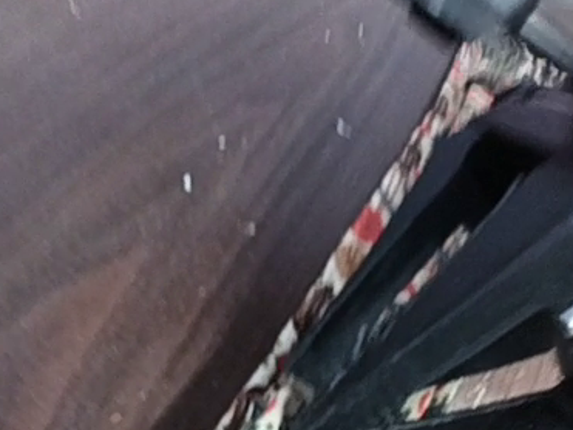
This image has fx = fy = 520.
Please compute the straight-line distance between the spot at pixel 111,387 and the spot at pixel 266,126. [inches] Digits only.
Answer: 4.2
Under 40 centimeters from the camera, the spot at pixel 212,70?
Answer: yes
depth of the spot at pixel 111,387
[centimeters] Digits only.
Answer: 12.9
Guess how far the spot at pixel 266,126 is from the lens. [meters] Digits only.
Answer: 0.190
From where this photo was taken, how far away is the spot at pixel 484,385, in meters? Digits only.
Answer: 0.158
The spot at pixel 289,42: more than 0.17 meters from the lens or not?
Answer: yes
